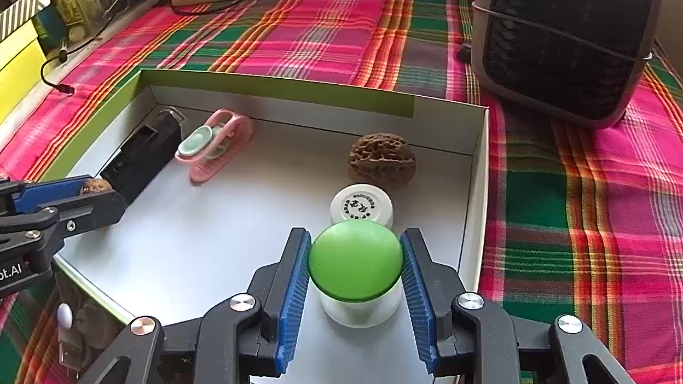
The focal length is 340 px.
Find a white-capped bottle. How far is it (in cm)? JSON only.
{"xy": [361, 205], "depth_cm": 14.1}
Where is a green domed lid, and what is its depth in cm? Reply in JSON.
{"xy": [357, 262], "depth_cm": 10.9}
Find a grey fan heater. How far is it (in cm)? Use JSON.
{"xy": [568, 16], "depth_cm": 14.6}
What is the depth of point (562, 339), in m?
0.06
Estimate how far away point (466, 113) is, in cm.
16.2
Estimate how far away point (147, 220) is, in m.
0.16
